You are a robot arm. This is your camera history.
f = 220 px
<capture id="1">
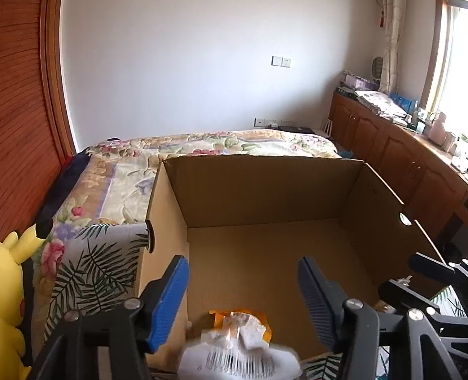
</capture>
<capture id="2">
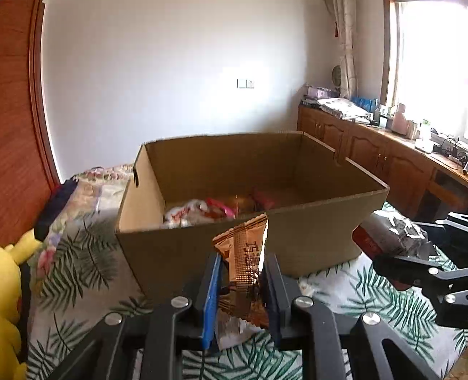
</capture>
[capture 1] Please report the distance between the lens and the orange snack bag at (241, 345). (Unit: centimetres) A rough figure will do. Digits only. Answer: 11
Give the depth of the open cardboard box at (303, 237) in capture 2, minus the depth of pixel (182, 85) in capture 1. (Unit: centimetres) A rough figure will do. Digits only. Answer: -144
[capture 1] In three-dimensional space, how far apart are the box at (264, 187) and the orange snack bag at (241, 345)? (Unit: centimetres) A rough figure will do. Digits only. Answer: 22
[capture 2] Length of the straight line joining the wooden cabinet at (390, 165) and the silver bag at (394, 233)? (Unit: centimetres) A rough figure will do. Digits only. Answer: 139
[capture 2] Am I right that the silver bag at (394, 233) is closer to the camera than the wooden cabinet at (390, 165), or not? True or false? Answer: True.
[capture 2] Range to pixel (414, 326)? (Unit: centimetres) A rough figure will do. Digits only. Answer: 17
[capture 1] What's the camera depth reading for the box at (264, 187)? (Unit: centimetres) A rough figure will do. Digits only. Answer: 31
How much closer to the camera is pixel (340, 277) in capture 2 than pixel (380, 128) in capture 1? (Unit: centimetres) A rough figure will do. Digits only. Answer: 107
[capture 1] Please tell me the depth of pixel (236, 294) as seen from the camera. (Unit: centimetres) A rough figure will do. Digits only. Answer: 26
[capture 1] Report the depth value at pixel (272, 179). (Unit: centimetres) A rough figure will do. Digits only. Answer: 30
